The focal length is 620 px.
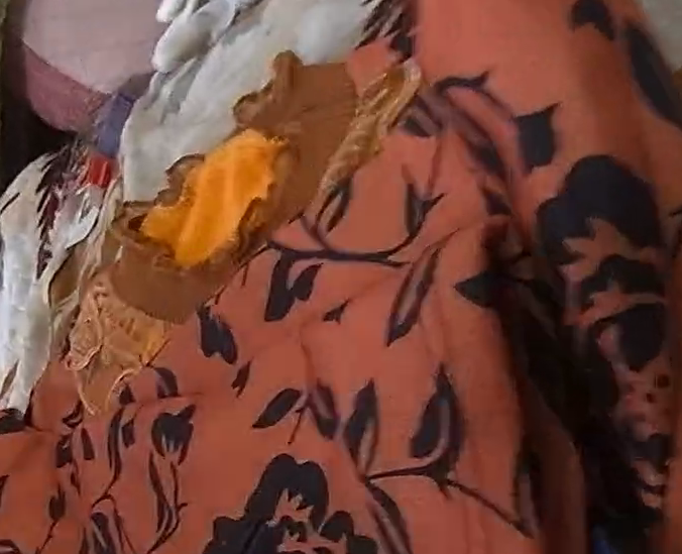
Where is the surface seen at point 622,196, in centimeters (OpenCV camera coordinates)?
(4.8, -1.5, 9.9)

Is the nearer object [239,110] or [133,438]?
[133,438]

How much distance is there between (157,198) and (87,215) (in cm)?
14.7

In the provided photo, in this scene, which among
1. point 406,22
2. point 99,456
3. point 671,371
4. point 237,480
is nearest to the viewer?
point 671,371

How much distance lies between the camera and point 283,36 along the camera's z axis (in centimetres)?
27.9

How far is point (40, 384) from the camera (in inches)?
13.87

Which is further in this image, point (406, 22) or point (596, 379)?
point (406, 22)

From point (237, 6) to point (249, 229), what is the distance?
18.6cm

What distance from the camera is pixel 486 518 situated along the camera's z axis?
103 millimetres

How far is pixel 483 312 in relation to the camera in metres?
0.115

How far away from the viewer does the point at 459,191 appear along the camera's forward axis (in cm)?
14.8

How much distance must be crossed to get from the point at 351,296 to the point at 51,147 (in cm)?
49.8

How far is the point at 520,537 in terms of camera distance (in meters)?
0.097

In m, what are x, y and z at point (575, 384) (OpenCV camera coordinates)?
(0.043, 0.019, 0.107)

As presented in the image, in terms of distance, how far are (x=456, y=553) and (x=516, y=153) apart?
0.077m

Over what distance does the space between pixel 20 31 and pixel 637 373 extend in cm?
48.9

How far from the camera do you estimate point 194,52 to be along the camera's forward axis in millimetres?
370

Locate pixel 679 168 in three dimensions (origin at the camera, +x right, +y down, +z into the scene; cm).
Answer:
(6.3, -2.2, 10.3)

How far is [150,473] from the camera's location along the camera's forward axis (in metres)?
0.214

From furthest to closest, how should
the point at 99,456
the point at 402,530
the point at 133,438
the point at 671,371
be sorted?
the point at 99,456 → the point at 133,438 → the point at 402,530 → the point at 671,371

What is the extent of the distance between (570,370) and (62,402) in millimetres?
303

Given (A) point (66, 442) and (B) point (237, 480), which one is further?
(A) point (66, 442)

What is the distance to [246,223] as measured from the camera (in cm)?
22.3
